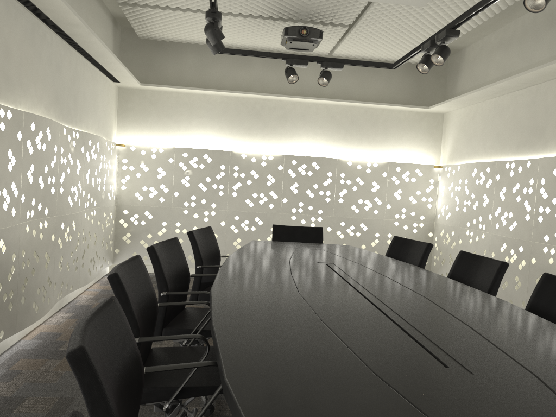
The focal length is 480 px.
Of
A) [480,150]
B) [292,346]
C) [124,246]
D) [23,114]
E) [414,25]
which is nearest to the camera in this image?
[292,346]

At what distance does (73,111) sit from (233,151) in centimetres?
194

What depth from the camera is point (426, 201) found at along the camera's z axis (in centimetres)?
552

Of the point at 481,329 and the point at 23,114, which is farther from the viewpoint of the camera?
the point at 23,114

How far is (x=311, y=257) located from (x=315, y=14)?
2.18 m

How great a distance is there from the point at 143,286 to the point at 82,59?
278 cm

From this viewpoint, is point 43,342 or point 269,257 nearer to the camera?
point 269,257

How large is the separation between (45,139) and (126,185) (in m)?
2.09

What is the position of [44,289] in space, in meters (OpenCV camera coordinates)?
(-1.66, 0.58, 3.42)

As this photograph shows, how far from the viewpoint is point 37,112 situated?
3.11m

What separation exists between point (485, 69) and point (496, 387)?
14.3 feet

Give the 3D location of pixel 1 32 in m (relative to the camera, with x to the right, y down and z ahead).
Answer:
(-1.48, -0.94, 2.58)

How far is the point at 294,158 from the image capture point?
532cm

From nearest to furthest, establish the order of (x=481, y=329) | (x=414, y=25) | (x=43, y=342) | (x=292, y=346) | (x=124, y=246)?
1. (x=292, y=346)
2. (x=481, y=329)
3. (x=43, y=342)
4. (x=414, y=25)
5. (x=124, y=246)

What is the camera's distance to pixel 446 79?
5603 mm

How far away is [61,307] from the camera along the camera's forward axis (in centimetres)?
380

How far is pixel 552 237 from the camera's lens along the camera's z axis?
3555 millimetres

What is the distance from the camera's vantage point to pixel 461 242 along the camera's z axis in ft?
16.5

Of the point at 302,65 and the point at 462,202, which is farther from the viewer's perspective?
the point at 462,202

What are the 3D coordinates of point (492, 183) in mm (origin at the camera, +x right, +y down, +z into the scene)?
(1948, -229, 4369)

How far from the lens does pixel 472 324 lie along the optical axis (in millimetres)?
1602

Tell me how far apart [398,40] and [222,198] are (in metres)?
2.40

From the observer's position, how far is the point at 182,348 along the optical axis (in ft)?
6.55
